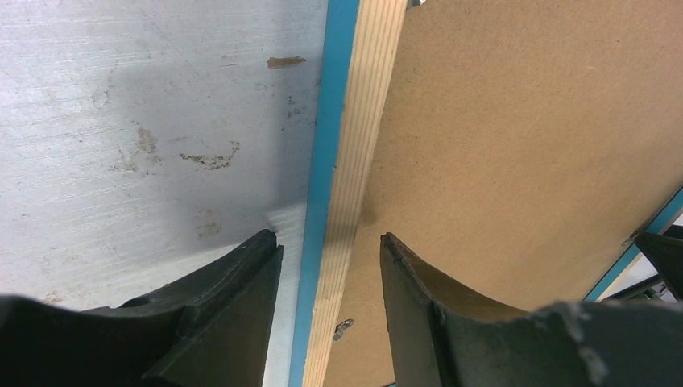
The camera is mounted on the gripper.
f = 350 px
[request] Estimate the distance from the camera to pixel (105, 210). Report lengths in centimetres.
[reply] Looks like 11.8 centimetres.
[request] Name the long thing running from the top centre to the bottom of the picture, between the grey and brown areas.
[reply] A wooden strip with a blue side
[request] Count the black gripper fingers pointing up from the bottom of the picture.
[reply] There are two black gripper fingers.
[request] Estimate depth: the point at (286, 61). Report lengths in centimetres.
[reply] That's 11.2 centimetres.
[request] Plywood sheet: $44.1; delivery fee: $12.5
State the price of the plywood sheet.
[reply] The plywood sheet costs $44.1.
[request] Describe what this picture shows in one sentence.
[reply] A gripper is held over a brown panel with blue-faced wooden edges, lying on a stained, light grey surface.
